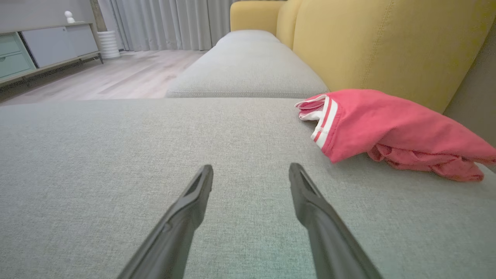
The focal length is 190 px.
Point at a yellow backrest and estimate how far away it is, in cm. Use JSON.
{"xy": [396, 47], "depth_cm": 45.3}
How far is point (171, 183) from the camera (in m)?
0.20
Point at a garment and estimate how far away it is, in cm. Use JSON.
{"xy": [374, 123], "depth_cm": 20.4}
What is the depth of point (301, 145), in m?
0.26
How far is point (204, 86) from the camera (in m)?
0.59
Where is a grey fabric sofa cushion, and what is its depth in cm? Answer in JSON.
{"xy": [250, 67], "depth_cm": 68.1}
